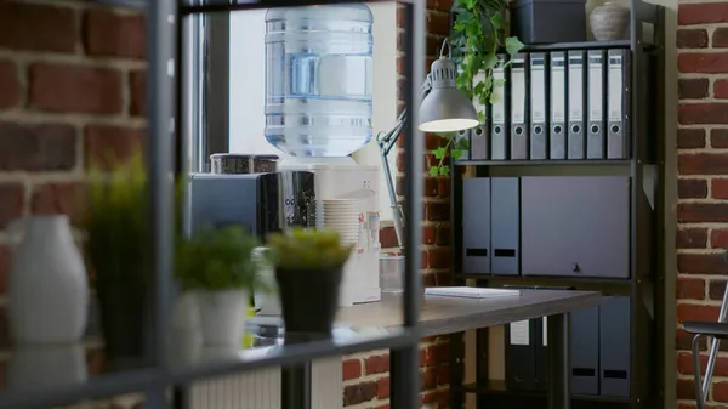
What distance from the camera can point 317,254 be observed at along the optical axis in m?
1.68

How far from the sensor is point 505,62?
4.30 m

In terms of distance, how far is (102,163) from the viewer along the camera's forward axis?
61.4 inches

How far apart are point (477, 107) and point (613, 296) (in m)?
0.81

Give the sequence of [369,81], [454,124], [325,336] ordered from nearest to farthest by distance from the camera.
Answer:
[325,336] < [454,124] < [369,81]

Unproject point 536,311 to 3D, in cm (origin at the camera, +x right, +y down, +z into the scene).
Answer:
(42, 26, 295)

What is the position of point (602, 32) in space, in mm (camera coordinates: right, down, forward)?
(835, -603, 4289)

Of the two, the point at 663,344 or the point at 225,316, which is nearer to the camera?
the point at 225,316

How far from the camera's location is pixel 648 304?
4367 millimetres

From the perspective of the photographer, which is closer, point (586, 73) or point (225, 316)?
point (225, 316)

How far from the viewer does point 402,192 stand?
13.6ft

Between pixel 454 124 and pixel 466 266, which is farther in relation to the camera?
pixel 466 266

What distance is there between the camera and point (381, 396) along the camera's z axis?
4.06 metres

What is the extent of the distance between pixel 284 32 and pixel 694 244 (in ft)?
5.28

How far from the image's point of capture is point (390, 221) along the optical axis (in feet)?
13.7

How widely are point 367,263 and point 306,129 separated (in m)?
1.06

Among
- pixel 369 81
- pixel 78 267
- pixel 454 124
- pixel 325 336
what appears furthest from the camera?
pixel 369 81

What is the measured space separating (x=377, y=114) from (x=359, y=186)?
3.65 ft

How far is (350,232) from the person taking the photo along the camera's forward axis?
2895 mm

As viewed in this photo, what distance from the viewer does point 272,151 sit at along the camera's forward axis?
3949mm

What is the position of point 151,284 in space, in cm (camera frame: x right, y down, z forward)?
(-22, 8, 126)

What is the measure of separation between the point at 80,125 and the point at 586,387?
2.99m

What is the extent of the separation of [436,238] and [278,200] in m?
1.72
